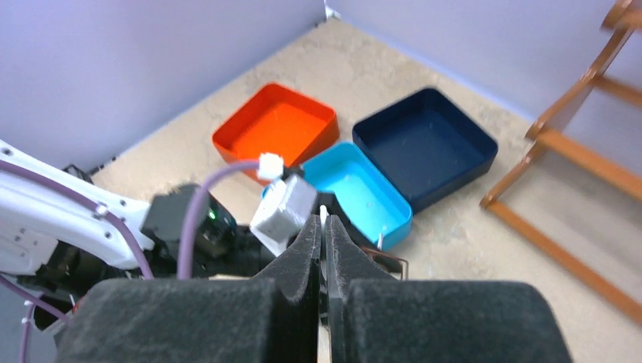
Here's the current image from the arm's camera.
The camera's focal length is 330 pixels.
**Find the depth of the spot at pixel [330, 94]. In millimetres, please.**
716

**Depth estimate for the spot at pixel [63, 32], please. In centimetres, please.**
56.9

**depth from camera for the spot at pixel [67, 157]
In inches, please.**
27.4

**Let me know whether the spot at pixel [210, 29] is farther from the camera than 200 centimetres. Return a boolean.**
False

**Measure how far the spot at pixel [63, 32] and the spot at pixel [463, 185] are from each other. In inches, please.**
29.1

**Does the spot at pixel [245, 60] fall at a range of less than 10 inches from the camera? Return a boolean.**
False

